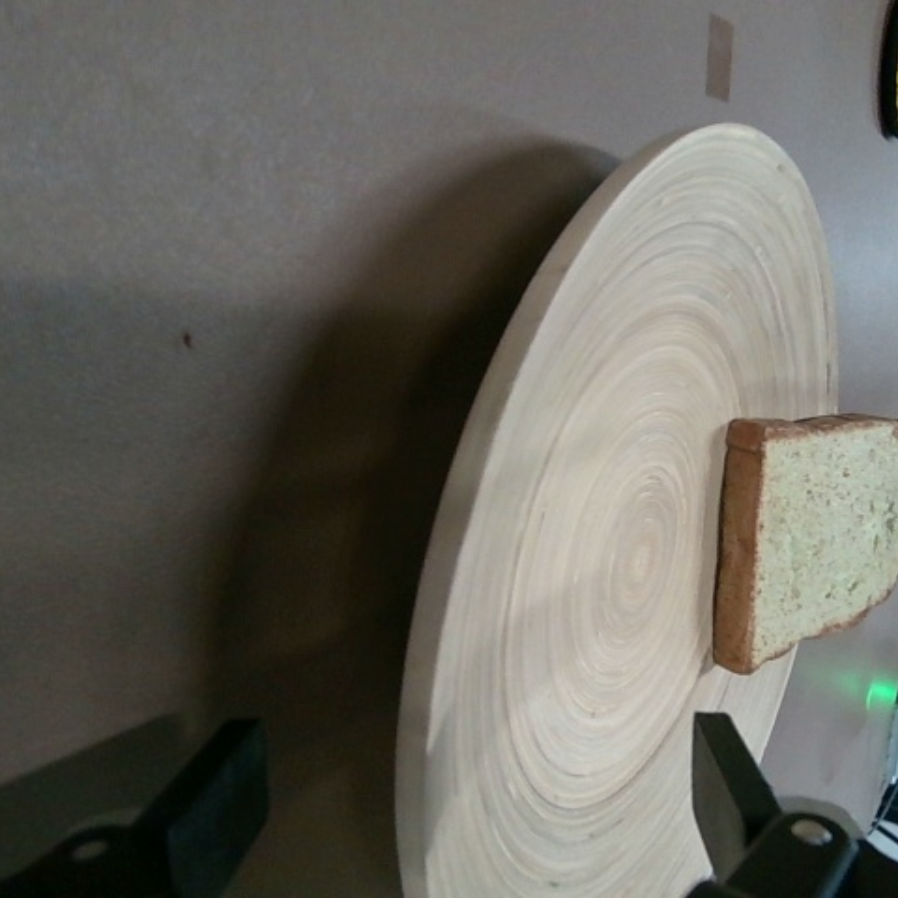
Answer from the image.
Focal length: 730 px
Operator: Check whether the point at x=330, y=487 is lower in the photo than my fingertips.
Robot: No
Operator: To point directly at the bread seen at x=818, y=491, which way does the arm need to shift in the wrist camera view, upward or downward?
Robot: Up
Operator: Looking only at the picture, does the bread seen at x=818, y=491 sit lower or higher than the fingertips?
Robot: Higher
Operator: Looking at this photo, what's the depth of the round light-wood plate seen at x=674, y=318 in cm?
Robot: 24.6cm
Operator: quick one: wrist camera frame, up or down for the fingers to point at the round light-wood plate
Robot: Up
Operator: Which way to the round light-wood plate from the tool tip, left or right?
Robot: Right
